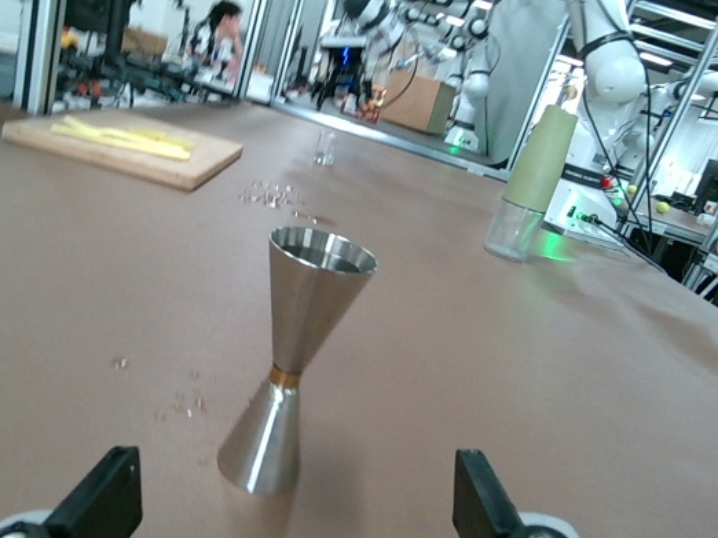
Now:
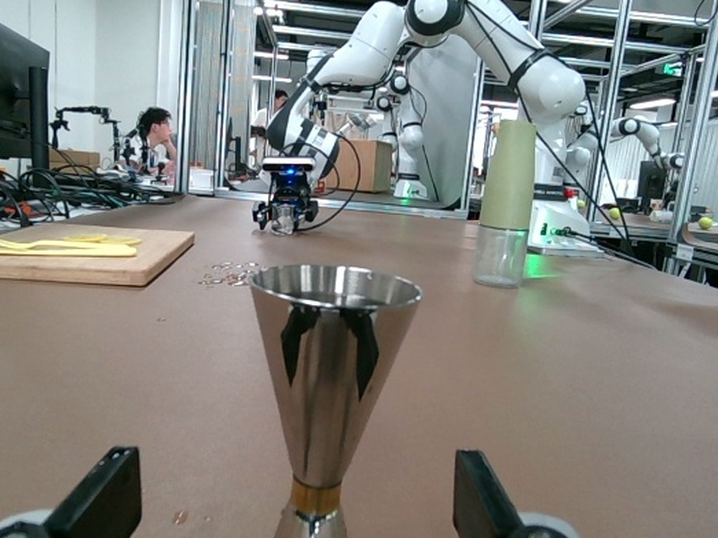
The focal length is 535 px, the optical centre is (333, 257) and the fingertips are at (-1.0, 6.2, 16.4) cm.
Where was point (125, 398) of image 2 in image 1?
[166, 284]
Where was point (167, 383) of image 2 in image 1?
[198, 279]
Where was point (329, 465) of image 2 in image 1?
[295, 356]
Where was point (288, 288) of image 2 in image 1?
[293, 241]
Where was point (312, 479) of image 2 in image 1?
[283, 362]
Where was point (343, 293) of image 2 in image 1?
[329, 252]
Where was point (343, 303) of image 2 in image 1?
[327, 260]
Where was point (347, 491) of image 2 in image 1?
[307, 381]
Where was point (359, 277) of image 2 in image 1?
[343, 244]
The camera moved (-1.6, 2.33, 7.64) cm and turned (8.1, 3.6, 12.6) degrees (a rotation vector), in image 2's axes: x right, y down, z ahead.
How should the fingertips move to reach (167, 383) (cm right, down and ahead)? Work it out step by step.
In image 1: (198, 279)
Lens distortion: small
Without the rotation = (198, 279) rotated by (-8.1, -3.6, -12.6) degrees = (176, 390)
Disparity in x = 176 - 167 = 9 px, too small to triangulate
Depth by eye ≈ 34.6 cm
Right of the camera = (x - centre x) * depth / focal length = (167 - 333) * 34.6 / 535 = -10.7 cm
Down from the camera = (y - centre y) * depth / focal length = (383 - 257) * 34.6 / 535 = 8.1 cm
Offset = (right, down, depth) - fingertips = (-10.7, 8.1, 34.6) - (-1.0, 6.2, 16.4) = (-9.7, 1.9, 18.2) cm
If I closed now, would that point be between the fingertips? no
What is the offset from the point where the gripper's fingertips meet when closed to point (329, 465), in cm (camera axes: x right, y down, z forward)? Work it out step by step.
In image 1: (295, 356)
Lens distortion: small
Without the rotation = (295, 356) rotated by (-8.1, -3.6, -12.6) degrees = (291, 447)
Disparity in x = 291 - 329 = -38 px
Pixels from centre = 291 - 333 = -42 px
Depth = (focal length * move right - pixels from centre * move ahead) / disparity = (535 * (-1.6) - (-42) * 7.64) / (-38) = (-856 - (-320.88)) / (-38) = -535.12 / (-38) = 14.1 cm
Right of the camera = (x - centre x) * depth / focal length = (329 - 333) * 14.1 / 535 = -0.1 cm
Down from the camera = (y - centre y) * depth / focal length = (465 - 257) * 14.1 / 535 = 5.5 cm
Offset = (right, down, depth) - fingertips = (-0.1, 5.5, 14.1) - (-1.0, 6.2, 16.4) = (0.9, -0.7, -2.3) cm
If I closed now, would that point be between the fingertips? yes
